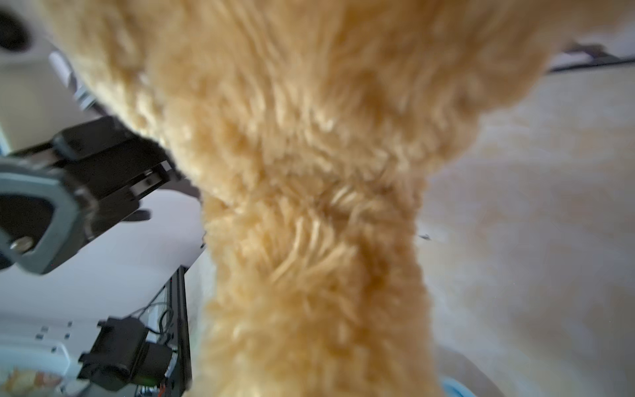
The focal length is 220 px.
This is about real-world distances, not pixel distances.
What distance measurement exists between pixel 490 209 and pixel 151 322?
0.797 m

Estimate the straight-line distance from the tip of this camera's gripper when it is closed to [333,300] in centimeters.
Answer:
4.0

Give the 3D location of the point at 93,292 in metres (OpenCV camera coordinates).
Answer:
(-0.601, 0.275, 0.623)

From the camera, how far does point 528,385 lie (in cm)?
17.6

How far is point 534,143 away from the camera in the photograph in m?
0.279

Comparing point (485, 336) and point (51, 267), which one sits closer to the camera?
point (51, 267)

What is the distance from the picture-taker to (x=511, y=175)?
0.894ft

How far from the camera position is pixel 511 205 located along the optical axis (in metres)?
0.254

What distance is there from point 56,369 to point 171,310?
0.739ft

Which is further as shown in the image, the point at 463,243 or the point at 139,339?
the point at 139,339

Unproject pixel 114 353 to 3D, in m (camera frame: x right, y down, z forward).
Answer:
(-0.310, 0.248, 0.357)

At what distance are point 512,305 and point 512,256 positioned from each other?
0.046m

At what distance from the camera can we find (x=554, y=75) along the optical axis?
0.315 metres

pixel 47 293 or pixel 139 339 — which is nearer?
pixel 139 339

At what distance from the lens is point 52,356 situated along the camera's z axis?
325 millimetres

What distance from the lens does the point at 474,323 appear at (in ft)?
0.708

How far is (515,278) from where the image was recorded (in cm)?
21.6

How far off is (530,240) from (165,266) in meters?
0.850

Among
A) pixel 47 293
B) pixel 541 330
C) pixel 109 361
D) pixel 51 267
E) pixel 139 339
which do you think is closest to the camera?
pixel 51 267

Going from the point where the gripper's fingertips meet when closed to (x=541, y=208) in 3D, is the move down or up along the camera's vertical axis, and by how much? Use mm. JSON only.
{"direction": "up", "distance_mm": 30}

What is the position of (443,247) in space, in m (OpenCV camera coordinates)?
(0.166, 0.068, 0.272)

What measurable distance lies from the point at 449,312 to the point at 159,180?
315 millimetres

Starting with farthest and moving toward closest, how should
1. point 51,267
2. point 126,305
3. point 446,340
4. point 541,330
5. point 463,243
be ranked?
point 126,305
point 463,243
point 446,340
point 541,330
point 51,267

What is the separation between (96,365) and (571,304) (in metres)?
0.591

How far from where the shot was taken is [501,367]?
189 millimetres

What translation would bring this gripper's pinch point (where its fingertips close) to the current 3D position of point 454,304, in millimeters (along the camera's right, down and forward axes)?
(155, 64, 139)

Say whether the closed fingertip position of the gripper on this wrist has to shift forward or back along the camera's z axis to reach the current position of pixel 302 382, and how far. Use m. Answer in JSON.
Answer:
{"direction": "back", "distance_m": 0.040}
